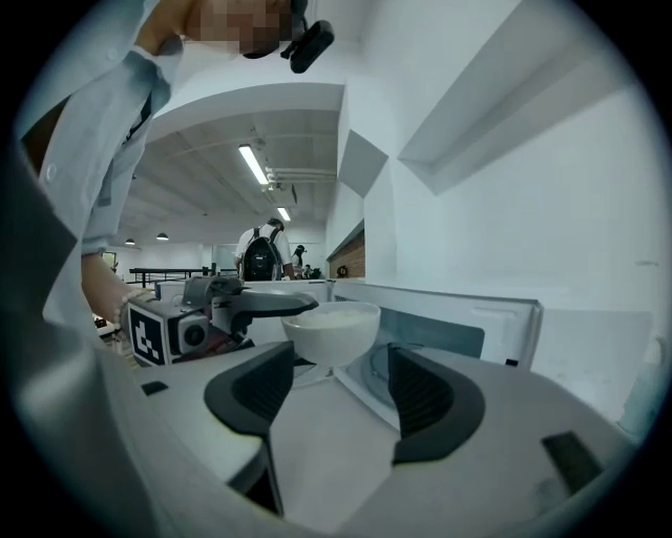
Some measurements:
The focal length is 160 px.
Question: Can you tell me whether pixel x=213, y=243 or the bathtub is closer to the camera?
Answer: no bathtub in view

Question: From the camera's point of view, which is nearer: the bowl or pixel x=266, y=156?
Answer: the bowl

